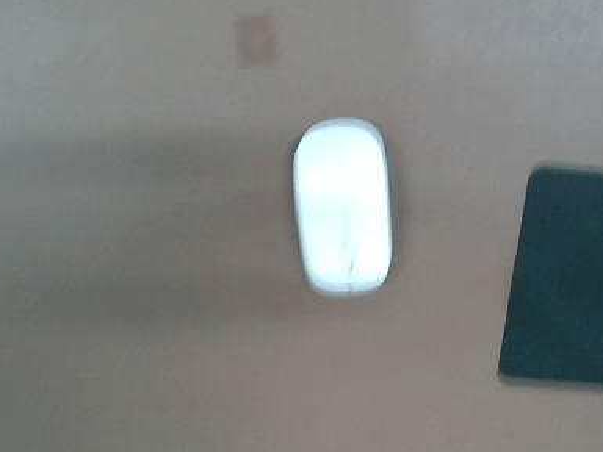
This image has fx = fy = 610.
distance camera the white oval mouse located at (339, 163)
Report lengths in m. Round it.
0.39 meters
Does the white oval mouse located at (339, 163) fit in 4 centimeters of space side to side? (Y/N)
N
